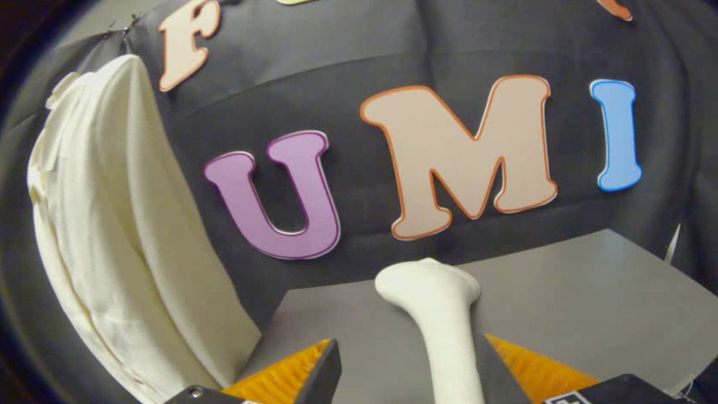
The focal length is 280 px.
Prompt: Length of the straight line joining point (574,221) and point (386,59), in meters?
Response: It's about 0.589 m.

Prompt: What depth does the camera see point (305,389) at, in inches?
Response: The depth is 3.4 in.

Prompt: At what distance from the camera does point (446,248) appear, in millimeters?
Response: Looks like 568 mm.

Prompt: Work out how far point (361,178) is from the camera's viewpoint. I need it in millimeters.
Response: 538 mm from the camera.

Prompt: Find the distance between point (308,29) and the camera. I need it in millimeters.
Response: Estimated at 450 mm.

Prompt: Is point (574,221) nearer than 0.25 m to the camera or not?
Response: Nope.

